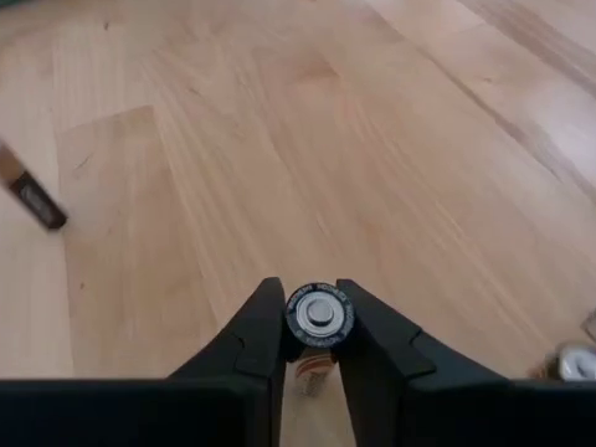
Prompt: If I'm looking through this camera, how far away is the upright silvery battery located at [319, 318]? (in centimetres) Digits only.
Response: 8.1

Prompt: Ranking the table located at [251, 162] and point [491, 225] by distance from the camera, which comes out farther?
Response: table located at [251, 162]

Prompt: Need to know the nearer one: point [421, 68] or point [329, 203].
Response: point [329, 203]

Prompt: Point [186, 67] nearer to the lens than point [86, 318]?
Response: no

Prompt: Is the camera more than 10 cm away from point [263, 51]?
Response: yes

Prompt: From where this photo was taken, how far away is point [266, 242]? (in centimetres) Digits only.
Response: 14.7

